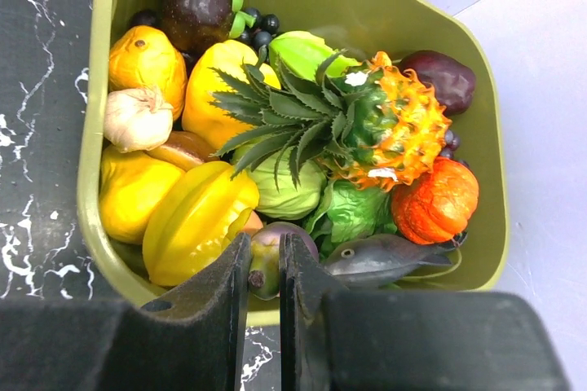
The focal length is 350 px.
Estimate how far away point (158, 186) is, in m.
0.255
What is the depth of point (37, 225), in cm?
29.1
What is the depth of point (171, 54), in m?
0.260
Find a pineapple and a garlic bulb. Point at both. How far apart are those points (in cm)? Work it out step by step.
Pineapple: pixel (360, 121), depth ≈ 24.7 cm
Garlic bulb: pixel (137, 122), depth ≈ 23.1 cm
Difference in the image plane ≈ 15.0 cm
Depth difference = 24.7 - 23.1 = 1.6 cm
Straight-line distance = √(difference in the image plane² + depth difference²) = √(15.0² + 1.6²) = 15.1 cm
